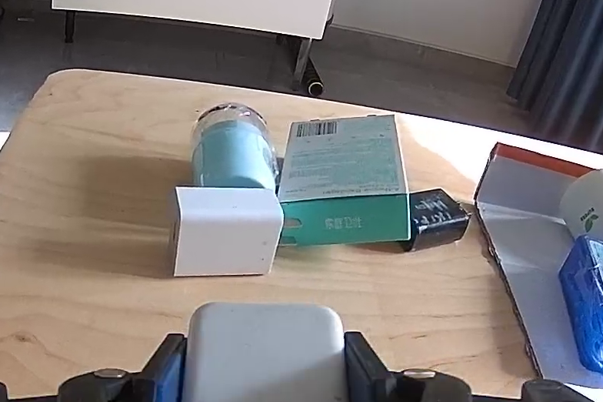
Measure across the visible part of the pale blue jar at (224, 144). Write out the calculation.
Real size ≈ 4.6 cm
Opposite edges: (192, 142), (274, 149)
Size in the image = √((274 − 192)² + (149 − 142)²) = 82 px
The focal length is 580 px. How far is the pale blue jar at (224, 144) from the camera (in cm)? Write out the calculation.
Depth = focal length × real size ÷ size in the image = 580 × 4.6 ÷ 82 = 32.5 cm
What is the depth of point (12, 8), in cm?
144.3
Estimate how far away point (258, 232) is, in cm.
27.0
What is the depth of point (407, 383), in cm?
10.5
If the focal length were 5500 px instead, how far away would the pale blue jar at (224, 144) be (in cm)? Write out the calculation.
Depth = focal length × real size ÷ size in the image = 5500 × 4.6 ÷ 82 = 308.5 cm
